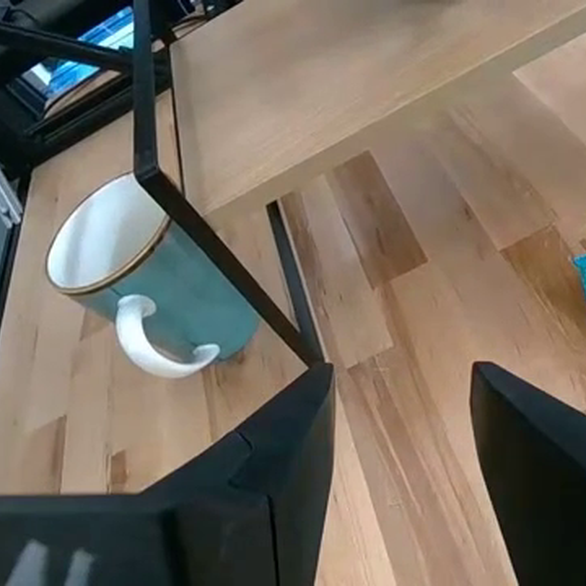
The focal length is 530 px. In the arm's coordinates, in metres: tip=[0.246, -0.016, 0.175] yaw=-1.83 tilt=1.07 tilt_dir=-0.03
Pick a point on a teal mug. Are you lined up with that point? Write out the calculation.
Teal mug: at (127, 266)
Where the gripper would land if lowered vertically: (535, 560)
Gap right in the image ≈ -0.175 m
Gap up in the image ≈ 0.138 m
Image right, in the arm's axes = (cos(yaw), sin(yaw)) = (cos(-1.83), sin(-1.83)) = (-0.256, -0.967)
Image up, in the arm's axes = (-sin(yaw), cos(yaw)) = (0.967, -0.256)
Move = gap right * image right + gap up * image up = -0.175 * (-0.256, -0.967) + 0.138 * (0.967, -0.256) = (0.178, 0.134) m
Goal = tip + move = (0.246, -0.016) + (0.178, 0.134) = (0.424, 0.118) m
Length of the move = sqrt(0.178^2 + 0.134^2) = 0.223 m
Lined up (within 0.02 m)? 0.223 >= 0.02, so no
